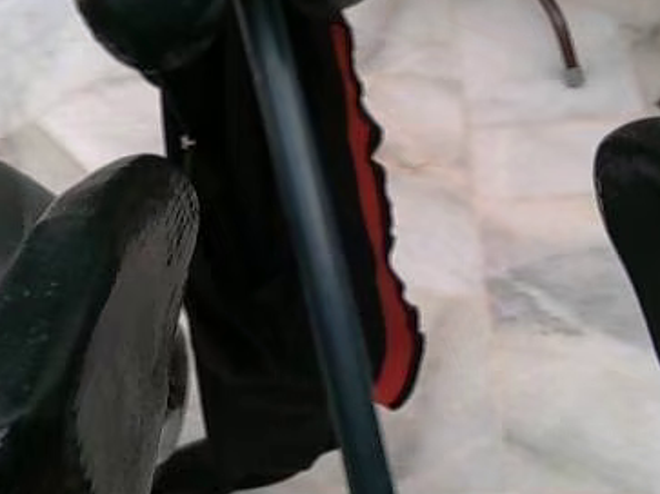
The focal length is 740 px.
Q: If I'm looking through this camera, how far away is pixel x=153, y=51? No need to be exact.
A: 3 in
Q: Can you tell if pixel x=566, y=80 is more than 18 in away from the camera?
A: Yes
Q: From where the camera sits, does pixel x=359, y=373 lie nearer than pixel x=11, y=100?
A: Yes
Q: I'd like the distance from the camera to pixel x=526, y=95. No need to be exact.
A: 40 in
